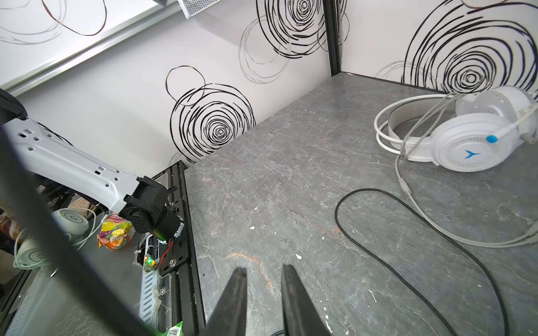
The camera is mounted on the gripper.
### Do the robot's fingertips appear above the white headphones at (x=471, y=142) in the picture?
Nope.

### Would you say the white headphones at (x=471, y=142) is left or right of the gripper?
right

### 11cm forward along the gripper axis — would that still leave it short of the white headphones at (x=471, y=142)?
Yep.

